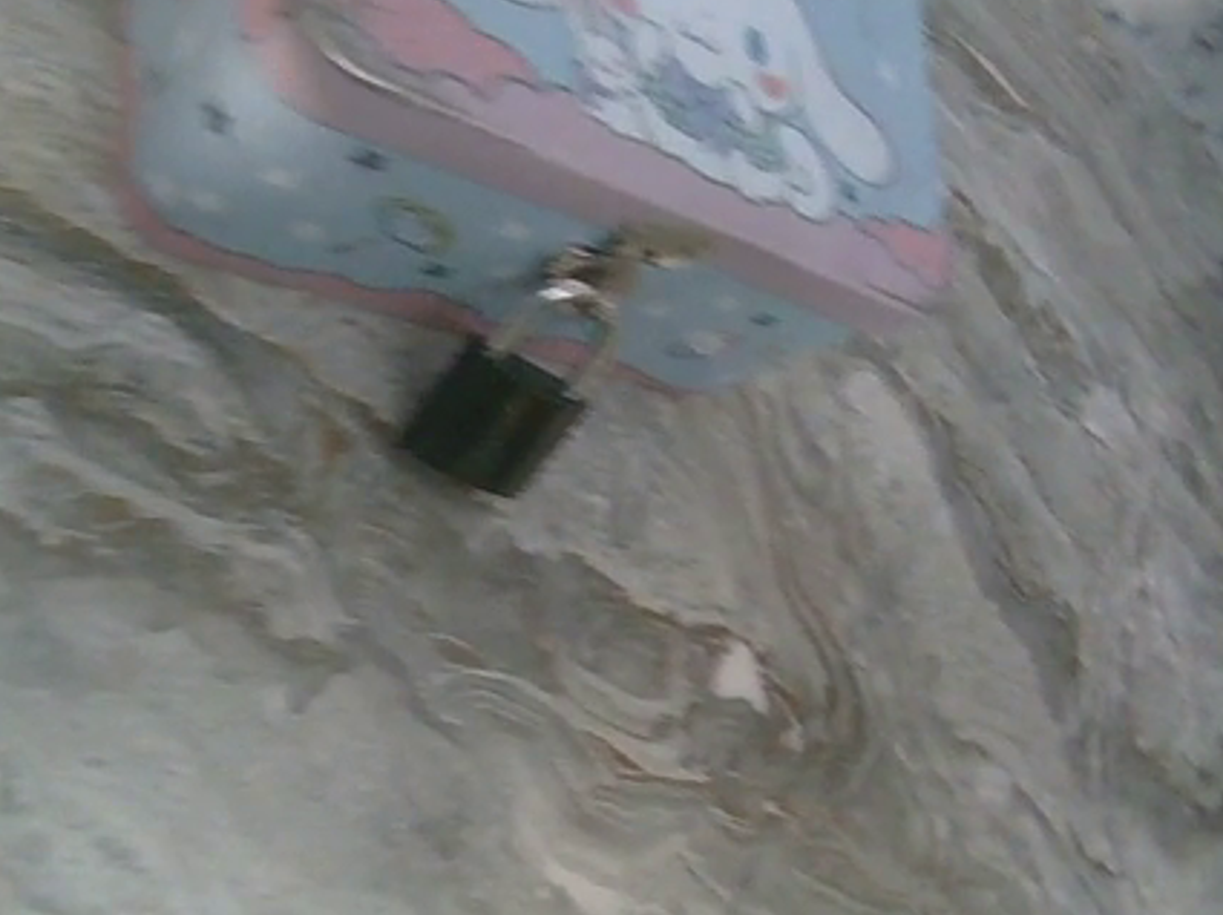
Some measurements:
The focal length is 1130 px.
Query: Sanity check: how long is the padlock at x=499, y=412 really? Report lengths in inches.
Result: around 2.2 inches
Query: What depth does the camera see the padlock at x=499, y=412 at? Report lengths in inches.
Result: around 9.5 inches
